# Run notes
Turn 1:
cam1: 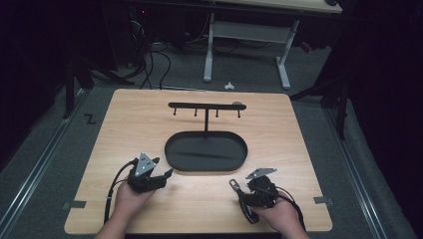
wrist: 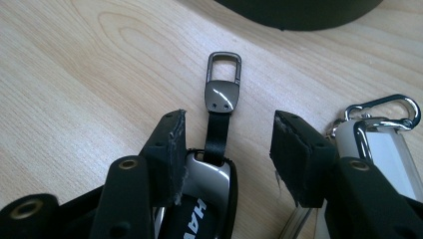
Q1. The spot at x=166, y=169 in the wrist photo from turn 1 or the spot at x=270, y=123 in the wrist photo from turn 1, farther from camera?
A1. spot at x=270, y=123 in the wrist photo from turn 1

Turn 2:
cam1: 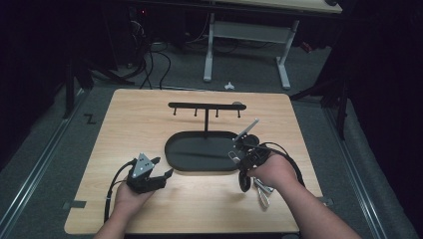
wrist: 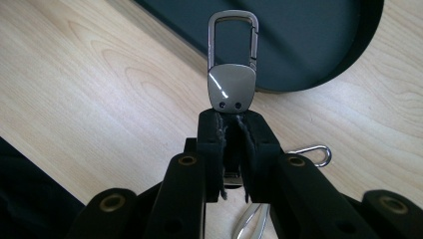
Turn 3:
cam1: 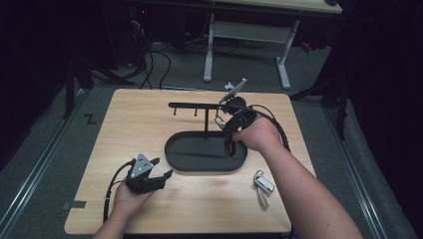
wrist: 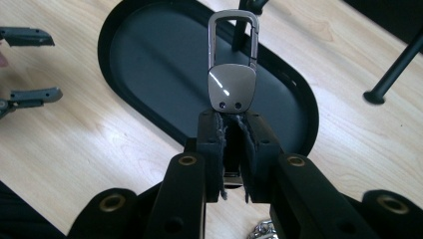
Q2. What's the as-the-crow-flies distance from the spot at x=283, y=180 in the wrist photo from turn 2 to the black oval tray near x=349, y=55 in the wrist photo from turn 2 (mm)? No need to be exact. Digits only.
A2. 178

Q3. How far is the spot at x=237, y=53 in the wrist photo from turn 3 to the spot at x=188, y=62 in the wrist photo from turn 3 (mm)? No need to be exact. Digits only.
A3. 66

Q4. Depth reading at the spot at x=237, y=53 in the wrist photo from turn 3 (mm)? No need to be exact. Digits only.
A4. 287

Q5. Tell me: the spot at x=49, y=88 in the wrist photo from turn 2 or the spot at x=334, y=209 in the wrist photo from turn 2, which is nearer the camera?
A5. spot at x=334, y=209 in the wrist photo from turn 2

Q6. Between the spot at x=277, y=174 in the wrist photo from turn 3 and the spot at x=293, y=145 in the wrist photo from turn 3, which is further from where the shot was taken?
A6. spot at x=293, y=145 in the wrist photo from turn 3

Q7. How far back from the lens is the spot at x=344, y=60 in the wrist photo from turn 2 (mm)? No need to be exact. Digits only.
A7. 194

